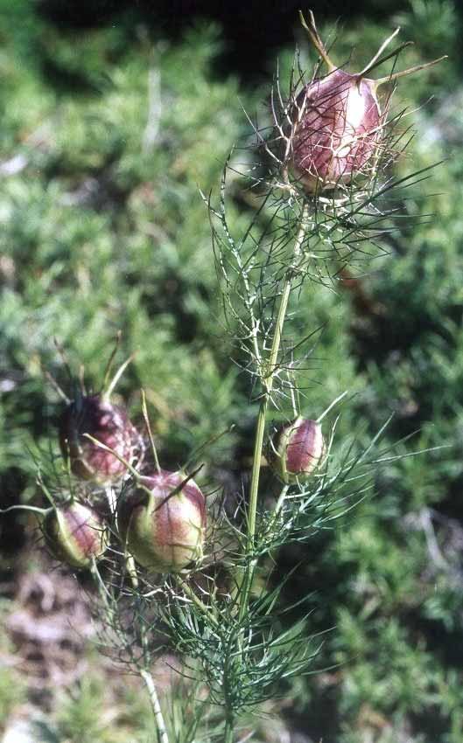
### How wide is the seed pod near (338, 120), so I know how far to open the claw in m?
0.021 meters

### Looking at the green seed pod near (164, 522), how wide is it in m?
0.020 meters

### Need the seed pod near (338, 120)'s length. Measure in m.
0.041 meters

